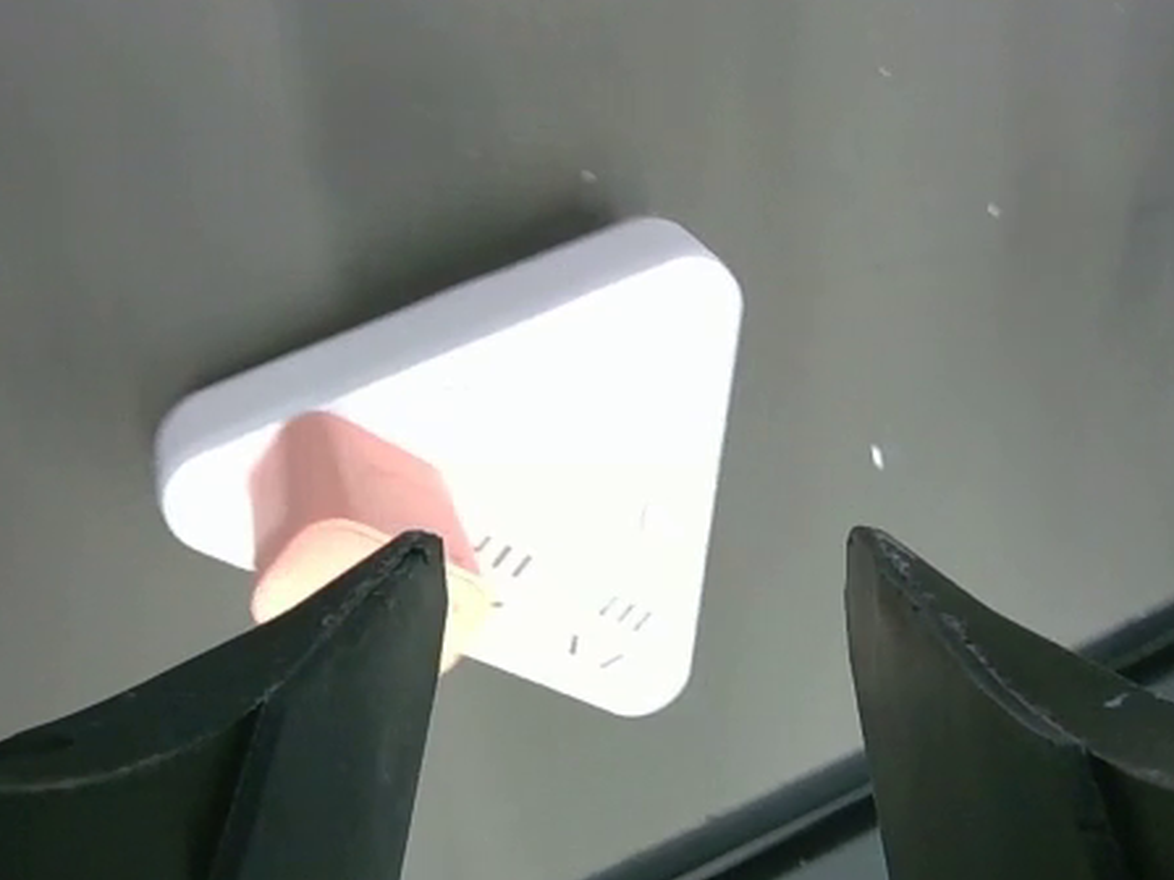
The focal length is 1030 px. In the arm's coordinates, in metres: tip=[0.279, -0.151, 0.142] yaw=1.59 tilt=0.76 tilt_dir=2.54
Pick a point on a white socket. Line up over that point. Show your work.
White socket: at (543, 422)
Going straight down, the gripper lands at: (453, 420)
Error right in the image ≈ 0.021 m
Error up in the image ≈ -0.003 m
Image right, in the arm's axes = (cos(yaw), sin(yaw)) = (cos(1.59), sin(1.59)) = (-0.019, 1.000)
Image up, in the arm's axes = (-sin(yaw), cos(yaw)) = (-1.000, -0.019)
Move = error right × image right + error up × image up = 0.021 × (-0.019, 1.000) + (-0.003) × (-1.000, -0.019) = (0.003, 0.021) m
New position = tip + move = (0.279, -0.151) + (0.003, 0.021) = (0.282, -0.130) m
Distance to move = √(0.003² + 0.021²) = 0.021 m
Lined up to begin with (within 0.02 m)? 0.021 ≥ 0.02, so no
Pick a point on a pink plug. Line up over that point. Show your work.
Pink plug: at (334, 514)
Going straight down, the gripper lands at: (453, 420)
Error right in the image ≈ -0.033 m
Error up in the image ≈ -0.004 m
Image right, in the arm's axes = (cos(yaw), sin(yaw)) = (cos(1.59), sin(1.59)) = (-0.019, 1.000)
Image up, in the arm's axes = (-sin(yaw), cos(yaw)) = (-1.000, -0.019)
Move = error right × image right + error up × image up = -0.033 × (-0.019, 1.000) + (-0.004) × (-1.000, -0.019) = (0.005, -0.033) m
New position = tip + move = (0.279, -0.151) + (0.005, -0.033) = (0.284, -0.184) m
Distance to move = √(0.005² + (-0.033)²) = 0.033 m
Lined up to begin with (within 0.02 m)? 0.033 ≥ 0.02, so no
